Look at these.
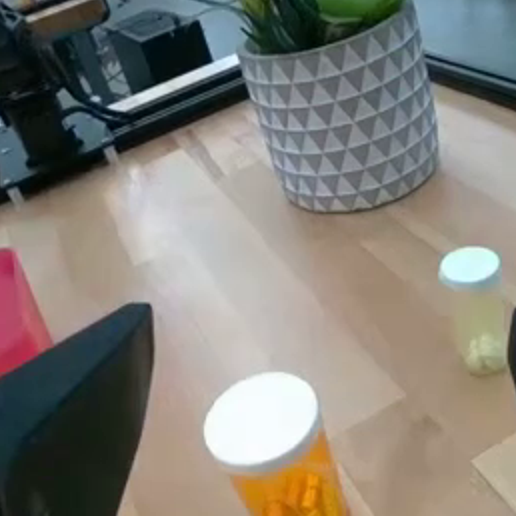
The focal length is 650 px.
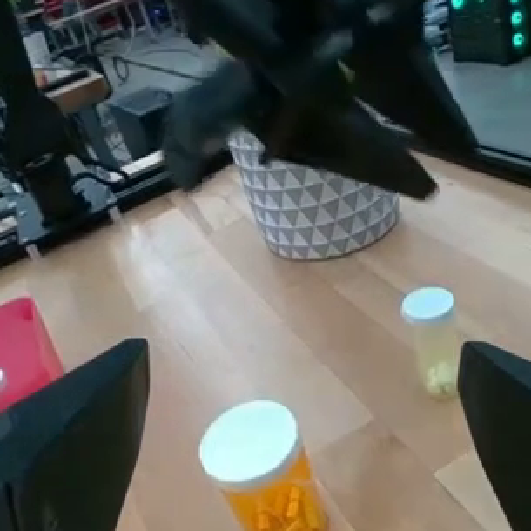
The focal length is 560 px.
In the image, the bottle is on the right.
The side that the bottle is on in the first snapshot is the right.
